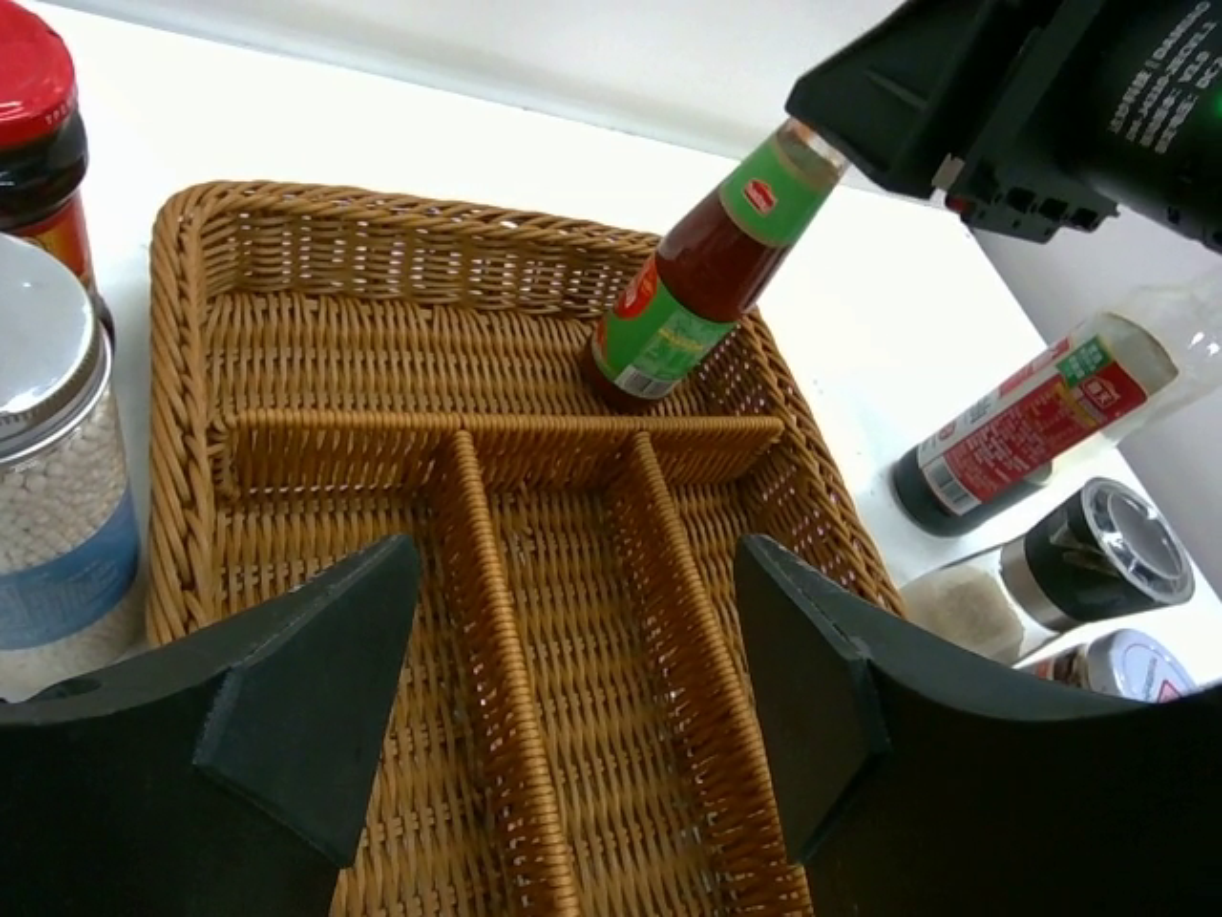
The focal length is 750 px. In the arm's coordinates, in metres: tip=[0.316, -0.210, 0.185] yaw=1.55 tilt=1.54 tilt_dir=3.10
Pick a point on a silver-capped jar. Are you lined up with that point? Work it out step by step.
Silver-capped jar: pixel (69, 533)
Going straight down, the gripper lands at: (398, 763)
Offset right in the image ≈ -0.103 m
Offset up in the image ≈ 0.021 m
Image right, in the arm's axes = (cos(yaw), sin(yaw)) = (cos(1.55), sin(1.55)) = (0.021, 1.000)
Image up, in the arm's axes = (-sin(yaw), cos(yaw)) = (-1.000, 0.021)
Move = offset right × image right + offset up × image up = -0.103 × (0.021, 1.000) + 0.021 × (-1.000, 0.021) = (-0.023, -0.103) m
Goal = tip + move = (0.316, -0.210) + (-0.023, -0.103) = (0.293, -0.313) m
Length of the move = √((-0.023)² + (-0.103)²) = 0.106 m
Lined up (within 0.02 m)? 0.106 ≥ 0.02, so no
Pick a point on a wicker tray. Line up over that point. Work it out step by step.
Wicker tray: pixel (367, 377)
Going straight down, the gripper lands at: (398, 763)
Offset right in the image ≈ -0.044 m
Offset up in the image ≈ 0.170 m
Image right, in the arm's axes = (cos(yaw), sin(yaw)) = (cos(1.55), sin(1.55)) = (0.021, 1.000)
Image up, in the arm's axes = (-sin(yaw), cos(yaw)) = (-1.000, 0.021)
Move = offset right × image right + offset up × image up = -0.044 × (0.021, 1.000) + 0.170 × (-1.000, 0.021) = (-0.171, -0.040) m
Goal = tip + move = (0.316, -0.210) + (-0.171, -0.040) = (0.145, -0.250) m
Length of the move = √((-0.171)² + (-0.040)²) = 0.176 m
Lined up before the move (within 0.02 m)? 0.176 ≥ 0.02, so no
